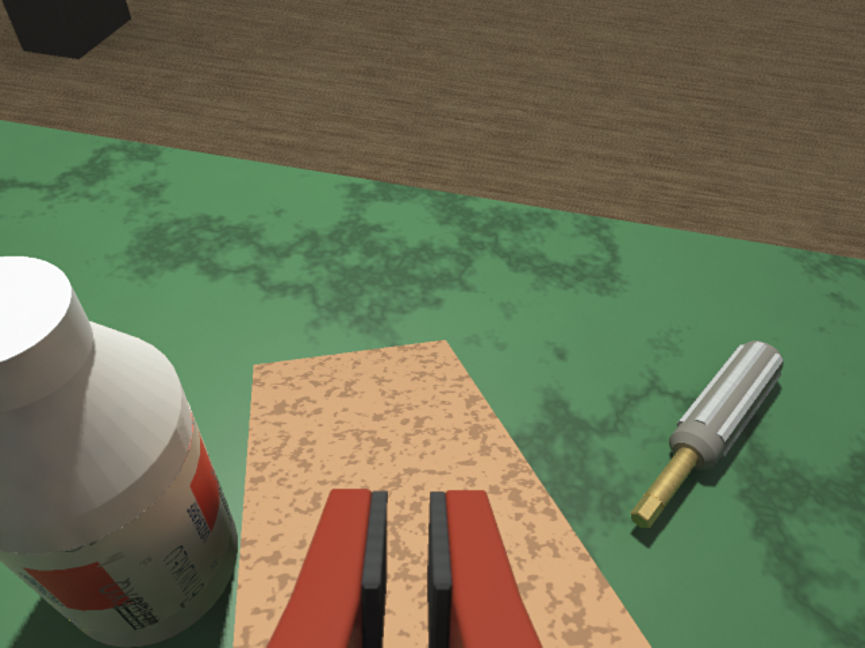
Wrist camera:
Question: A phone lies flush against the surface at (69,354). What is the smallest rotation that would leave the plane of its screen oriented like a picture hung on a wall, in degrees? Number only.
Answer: 0

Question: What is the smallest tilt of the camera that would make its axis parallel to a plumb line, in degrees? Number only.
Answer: 42

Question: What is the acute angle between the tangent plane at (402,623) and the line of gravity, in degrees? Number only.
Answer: 63

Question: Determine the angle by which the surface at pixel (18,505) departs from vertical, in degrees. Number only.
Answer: 31

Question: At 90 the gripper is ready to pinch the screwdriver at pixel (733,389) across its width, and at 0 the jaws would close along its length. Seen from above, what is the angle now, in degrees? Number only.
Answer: 46

